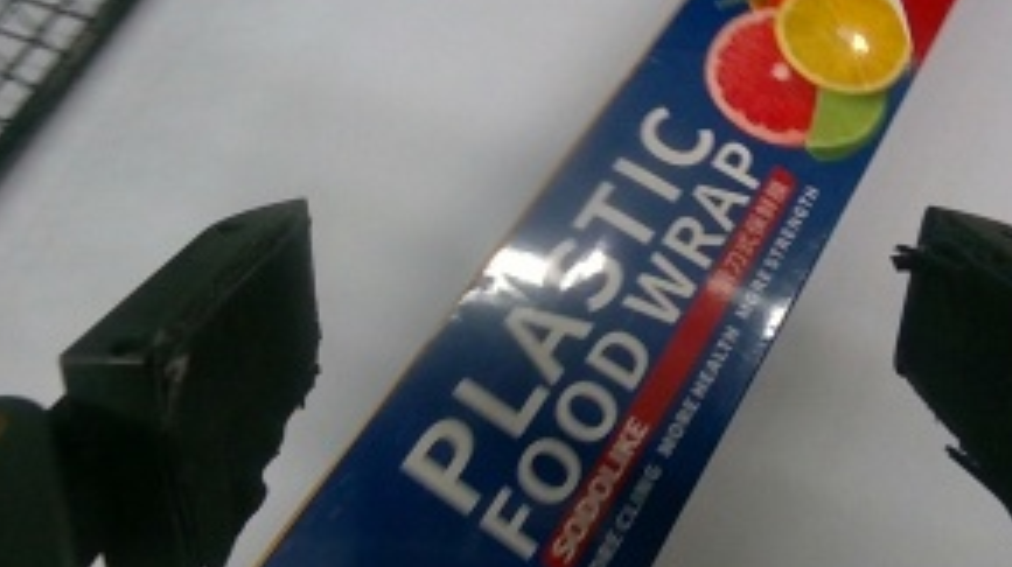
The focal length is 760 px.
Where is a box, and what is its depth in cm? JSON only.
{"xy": [484, 523], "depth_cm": 12.0}
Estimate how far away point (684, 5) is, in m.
0.17
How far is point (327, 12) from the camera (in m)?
0.23
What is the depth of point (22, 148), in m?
0.21
